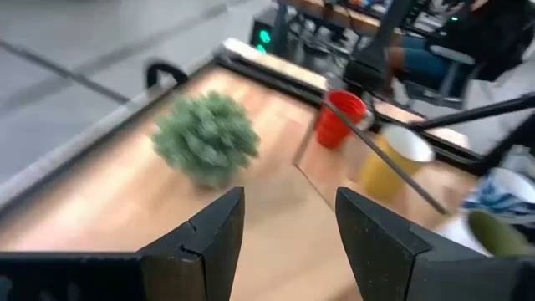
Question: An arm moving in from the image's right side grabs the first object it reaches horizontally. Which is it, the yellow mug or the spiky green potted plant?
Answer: the yellow mug

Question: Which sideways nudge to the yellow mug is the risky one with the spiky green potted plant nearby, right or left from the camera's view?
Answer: left

